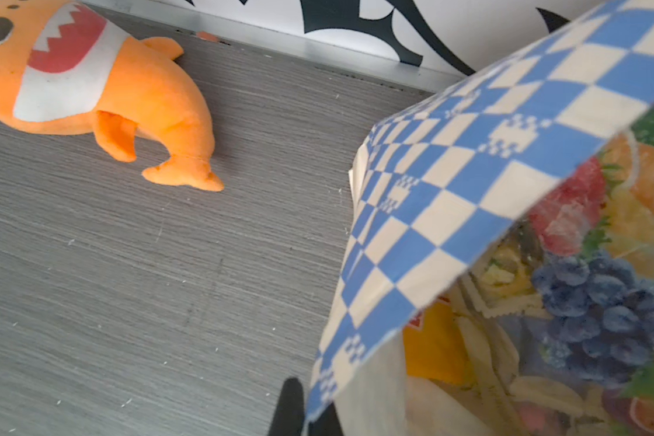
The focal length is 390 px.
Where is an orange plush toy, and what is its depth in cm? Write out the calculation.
Pixel: (60, 73)
Edge pixels: (71, 134), (113, 24)
Apparent span = √((113 - 71)² + (134 - 24)²) = 118 px
Actual span ≈ 8.9 cm
Depth = focal length × actual span / apparent span = 390 × 8.9 / 118 = 29.4 cm
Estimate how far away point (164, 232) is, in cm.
35.4
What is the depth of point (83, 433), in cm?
32.2
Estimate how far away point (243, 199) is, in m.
0.355
